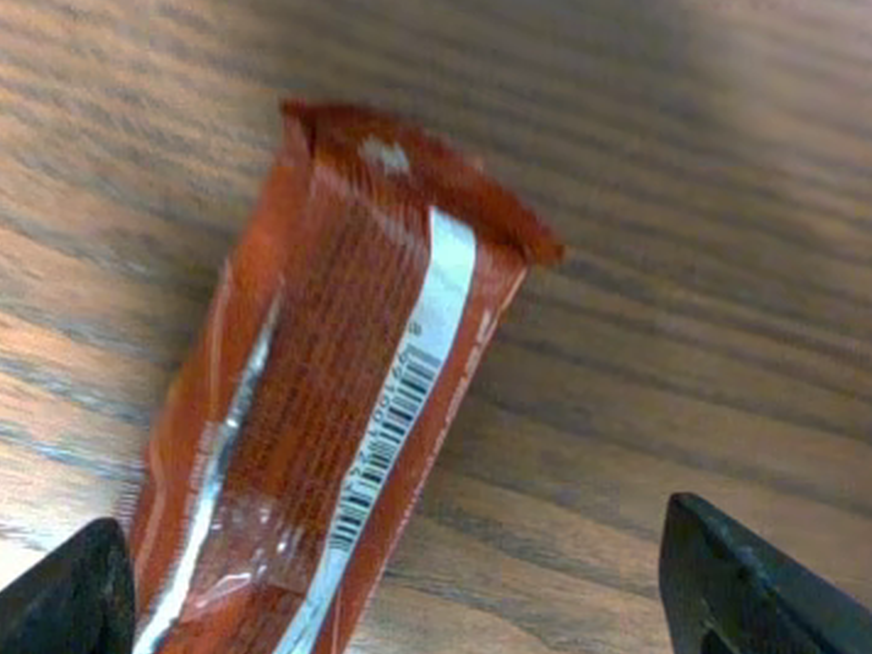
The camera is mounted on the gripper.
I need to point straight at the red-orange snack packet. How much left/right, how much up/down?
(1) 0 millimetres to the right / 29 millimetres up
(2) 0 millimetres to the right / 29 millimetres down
1
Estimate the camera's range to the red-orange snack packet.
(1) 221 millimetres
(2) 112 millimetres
2
